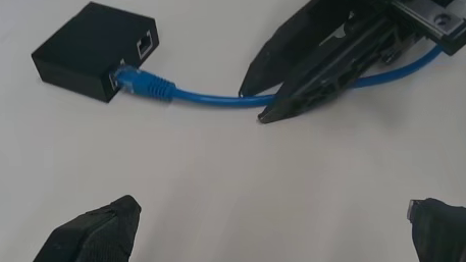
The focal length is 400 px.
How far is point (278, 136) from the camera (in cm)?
20.5
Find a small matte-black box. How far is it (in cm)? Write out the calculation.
Position in the image: (107, 38)
Edge pixels: (62, 87), (127, 12)
Apparent size = √((127 − 62)² + (87 − 12)²) = 99 px
Physical size ≈ 5.9 cm
Depth = focal length × physical size / apparent size = 400 × 5.9 / 99 = 23.8 cm
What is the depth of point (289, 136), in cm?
20.5
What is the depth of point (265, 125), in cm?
20.9
